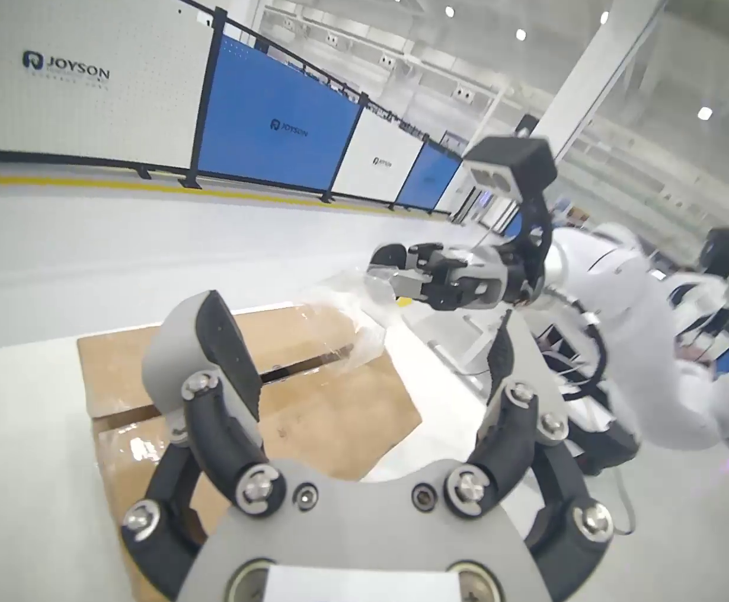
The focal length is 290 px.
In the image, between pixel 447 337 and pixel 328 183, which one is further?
pixel 328 183

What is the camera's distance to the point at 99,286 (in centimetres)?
114.1

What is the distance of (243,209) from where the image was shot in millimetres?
2208

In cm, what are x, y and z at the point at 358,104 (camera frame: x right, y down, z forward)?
(-5.6, -186.8, 261.4)

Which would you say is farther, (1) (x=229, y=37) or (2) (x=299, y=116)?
(2) (x=299, y=116)

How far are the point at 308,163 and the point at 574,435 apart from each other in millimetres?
2919

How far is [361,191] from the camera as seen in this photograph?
341.5 cm

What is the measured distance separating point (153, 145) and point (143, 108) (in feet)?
0.733

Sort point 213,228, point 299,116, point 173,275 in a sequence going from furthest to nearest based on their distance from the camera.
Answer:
point 299,116 → point 213,228 → point 173,275

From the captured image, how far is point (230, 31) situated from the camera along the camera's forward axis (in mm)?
1651

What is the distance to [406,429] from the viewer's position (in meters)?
0.348

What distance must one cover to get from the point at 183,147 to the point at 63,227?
0.967 meters

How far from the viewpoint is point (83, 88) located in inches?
53.53

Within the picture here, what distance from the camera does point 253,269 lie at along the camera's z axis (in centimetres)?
169.9

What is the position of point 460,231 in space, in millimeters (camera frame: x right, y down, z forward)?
(1747, -1256, 5097)

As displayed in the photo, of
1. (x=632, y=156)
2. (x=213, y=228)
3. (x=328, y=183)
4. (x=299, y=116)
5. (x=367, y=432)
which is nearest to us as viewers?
(x=367, y=432)

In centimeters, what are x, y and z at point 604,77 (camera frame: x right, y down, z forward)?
(428.4, -399.4, 449.9)

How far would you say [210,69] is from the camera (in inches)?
67.00

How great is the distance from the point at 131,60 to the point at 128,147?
493mm

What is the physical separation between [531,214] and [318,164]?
2898 mm

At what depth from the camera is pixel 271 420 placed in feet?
0.869

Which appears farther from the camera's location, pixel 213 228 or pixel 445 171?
pixel 445 171

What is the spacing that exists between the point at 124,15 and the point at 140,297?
1.483 meters
